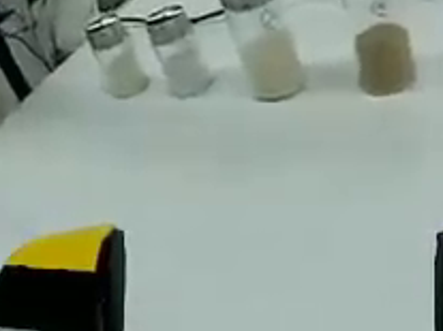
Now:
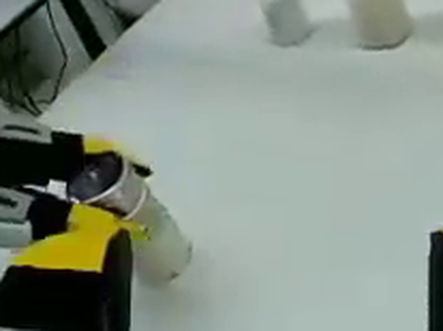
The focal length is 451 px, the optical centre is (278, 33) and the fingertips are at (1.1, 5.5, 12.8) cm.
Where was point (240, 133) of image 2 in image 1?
[133, 186]
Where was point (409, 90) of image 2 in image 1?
[301, 141]
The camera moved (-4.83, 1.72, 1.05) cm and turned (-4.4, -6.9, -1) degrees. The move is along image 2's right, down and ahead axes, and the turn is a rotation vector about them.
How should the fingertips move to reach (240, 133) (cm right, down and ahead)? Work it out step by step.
In image 1: (133, 186)
Lens distortion: too large to triangulate
Depth by eye ≈ 37.0 cm
Right of the camera ≈ -3.2 cm
Down from the camera ≈ 8.4 cm
Offset = (right, down, depth) - fingertips = (-3.2, 8.4, 37.0) - (1.1, 5.5, 12.8) = (-4.3, 2.9, 24.2) cm
Is that point where the fingertips would close? no
